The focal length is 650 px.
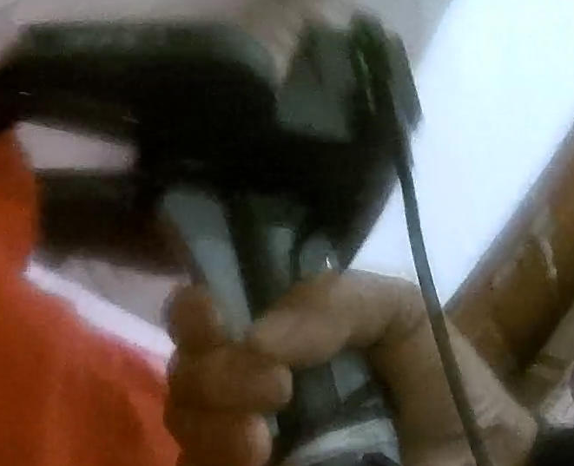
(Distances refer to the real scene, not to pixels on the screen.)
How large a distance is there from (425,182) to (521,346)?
0.68 m

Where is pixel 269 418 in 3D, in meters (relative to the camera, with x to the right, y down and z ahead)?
(-0.004, 0.055, 0.188)

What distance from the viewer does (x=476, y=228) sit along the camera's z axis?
998 mm

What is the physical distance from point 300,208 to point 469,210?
78.0 cm

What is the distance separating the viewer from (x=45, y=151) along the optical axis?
488 mm

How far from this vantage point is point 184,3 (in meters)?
0.51

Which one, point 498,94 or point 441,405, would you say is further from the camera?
point 498,94

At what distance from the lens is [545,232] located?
3.852 feet

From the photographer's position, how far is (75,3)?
0.45 meters

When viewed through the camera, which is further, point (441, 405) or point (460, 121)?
point (460, 121)

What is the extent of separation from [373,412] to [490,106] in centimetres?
76.2

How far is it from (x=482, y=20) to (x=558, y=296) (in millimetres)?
780

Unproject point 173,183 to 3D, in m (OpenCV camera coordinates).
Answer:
(-0.037, -0.016, 0.210)

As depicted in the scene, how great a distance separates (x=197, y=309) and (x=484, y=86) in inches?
29.33

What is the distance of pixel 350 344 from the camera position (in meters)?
0.20

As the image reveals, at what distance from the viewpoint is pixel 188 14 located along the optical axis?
1.679 ft

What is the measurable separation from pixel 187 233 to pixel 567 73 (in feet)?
3.17

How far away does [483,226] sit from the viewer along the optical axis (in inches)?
39.86

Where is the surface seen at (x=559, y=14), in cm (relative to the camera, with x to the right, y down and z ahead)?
(42.7, -33.5, 89.1)

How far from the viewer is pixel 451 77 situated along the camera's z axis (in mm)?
783
